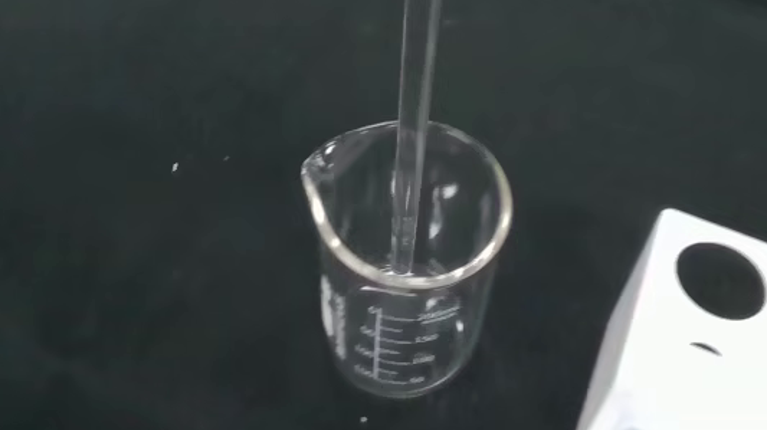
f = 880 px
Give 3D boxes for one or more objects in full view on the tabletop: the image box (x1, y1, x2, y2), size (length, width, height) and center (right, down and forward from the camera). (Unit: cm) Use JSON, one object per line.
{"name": "clear glass beaker", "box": [302, 122, 512, 398], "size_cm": [6.6, 6.5, 9.5], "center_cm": [0.7, 2.0, 33.7]}

